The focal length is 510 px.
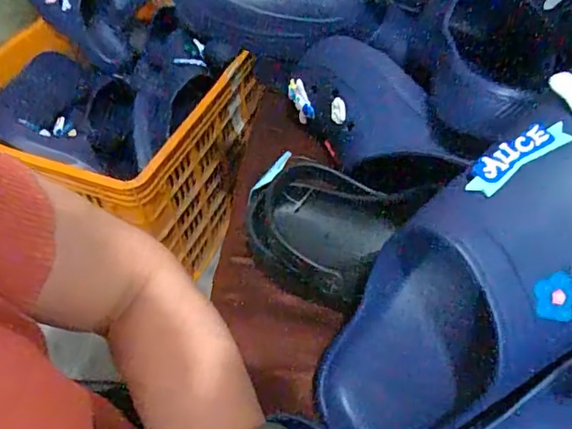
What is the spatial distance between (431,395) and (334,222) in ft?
0.536

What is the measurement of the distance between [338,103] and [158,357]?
0.874ft

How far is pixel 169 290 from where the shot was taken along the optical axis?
311 mm

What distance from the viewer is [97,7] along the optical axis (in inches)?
42.57

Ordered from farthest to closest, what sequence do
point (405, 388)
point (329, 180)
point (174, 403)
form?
point (329, 180), point (405, 388), point (174, 403)

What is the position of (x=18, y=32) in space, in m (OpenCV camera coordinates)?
(-0.572, -0.389, 1.103)

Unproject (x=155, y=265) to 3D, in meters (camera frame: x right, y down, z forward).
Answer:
(-0.081, 0.032, 0.316)

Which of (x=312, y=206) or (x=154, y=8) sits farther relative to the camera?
(x=154, y=8)

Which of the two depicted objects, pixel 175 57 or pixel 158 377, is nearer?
pixel 158 377

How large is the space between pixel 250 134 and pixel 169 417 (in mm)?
859

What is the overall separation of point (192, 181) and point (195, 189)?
4.3 centimetres

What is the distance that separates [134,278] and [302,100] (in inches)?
11.15

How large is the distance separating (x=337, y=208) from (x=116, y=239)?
0.197 m

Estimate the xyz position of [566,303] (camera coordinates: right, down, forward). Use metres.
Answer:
(0.146, 0.046, 0.258)

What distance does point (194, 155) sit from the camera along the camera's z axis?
94.4 cm

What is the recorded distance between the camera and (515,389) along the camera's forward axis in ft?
1.058

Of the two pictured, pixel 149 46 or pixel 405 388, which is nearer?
pixel 405 388

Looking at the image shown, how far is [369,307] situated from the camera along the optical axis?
0.340 m

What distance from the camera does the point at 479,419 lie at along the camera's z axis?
32.3 centimetres

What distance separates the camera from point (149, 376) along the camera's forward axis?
294 millimetres

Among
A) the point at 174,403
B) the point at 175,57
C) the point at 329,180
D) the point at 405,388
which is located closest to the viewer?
the point at 174,403

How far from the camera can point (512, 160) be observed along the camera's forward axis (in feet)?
0.922

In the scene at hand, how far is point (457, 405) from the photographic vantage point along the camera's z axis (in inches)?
12.90
